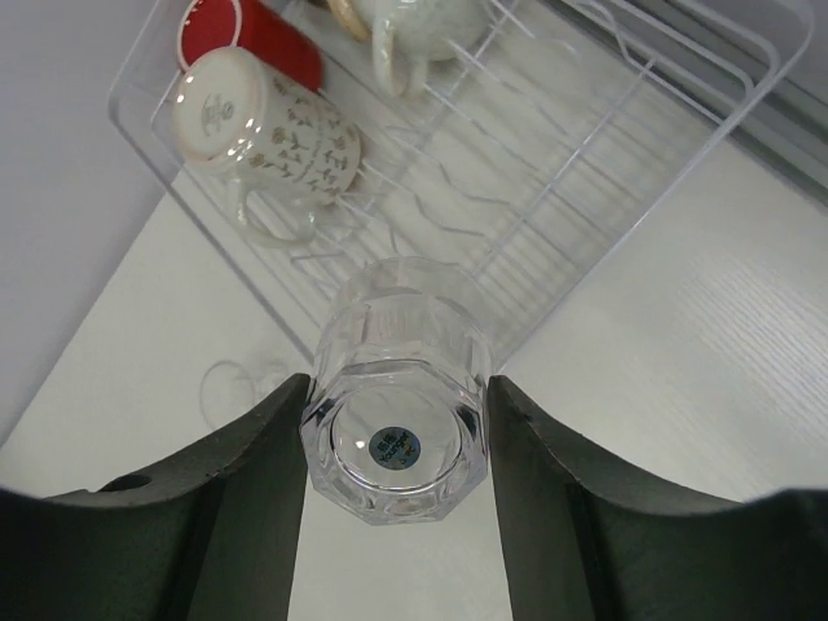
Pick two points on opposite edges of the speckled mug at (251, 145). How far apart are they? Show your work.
True size ≈ 13.4 cm
Edges: (177, 94), (331, 201)
Size in pixels = √((331 - 177)² + (201 - 94)²) = 188 px
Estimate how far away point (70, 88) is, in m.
0.42
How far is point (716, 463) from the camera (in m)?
0.33
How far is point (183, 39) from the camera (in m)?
0.40
